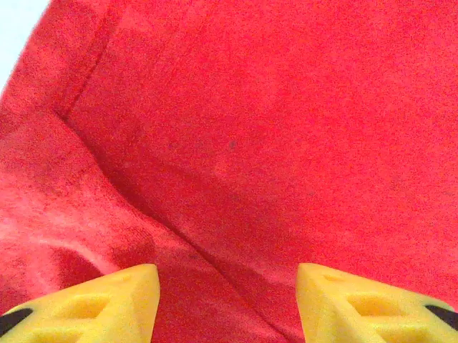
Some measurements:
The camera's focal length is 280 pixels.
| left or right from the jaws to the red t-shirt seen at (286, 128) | right |
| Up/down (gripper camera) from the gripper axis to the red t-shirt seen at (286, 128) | up |
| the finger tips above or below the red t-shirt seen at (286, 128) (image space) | below |
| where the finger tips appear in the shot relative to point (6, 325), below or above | above |
